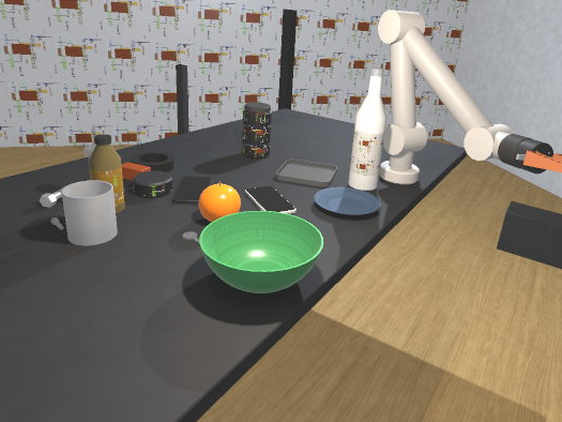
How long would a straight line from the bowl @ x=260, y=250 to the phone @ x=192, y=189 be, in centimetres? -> 32.2 centimetres
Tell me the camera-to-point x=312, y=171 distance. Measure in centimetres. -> 120.2 centimetres
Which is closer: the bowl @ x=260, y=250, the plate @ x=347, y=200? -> the bowl
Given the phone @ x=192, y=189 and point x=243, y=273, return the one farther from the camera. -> the phone @ x=192, y=189
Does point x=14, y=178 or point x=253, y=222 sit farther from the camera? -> point x=14, y=178
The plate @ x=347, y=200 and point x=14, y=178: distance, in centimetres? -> 77.0 centimetres
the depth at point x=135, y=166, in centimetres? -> 109.0 centimetres
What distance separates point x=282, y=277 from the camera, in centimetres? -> 64.3 centimetres
